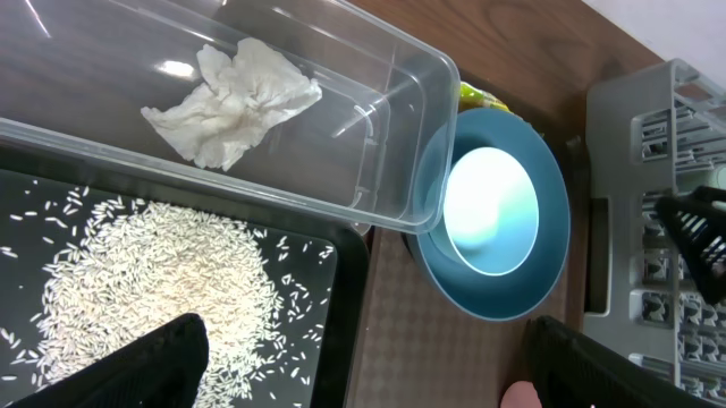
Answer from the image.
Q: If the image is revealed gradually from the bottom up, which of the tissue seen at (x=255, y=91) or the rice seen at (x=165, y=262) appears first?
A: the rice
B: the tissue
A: A
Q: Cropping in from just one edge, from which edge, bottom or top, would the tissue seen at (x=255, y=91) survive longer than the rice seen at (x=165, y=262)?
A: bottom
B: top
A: A
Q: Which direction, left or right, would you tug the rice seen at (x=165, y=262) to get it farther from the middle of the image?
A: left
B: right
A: A
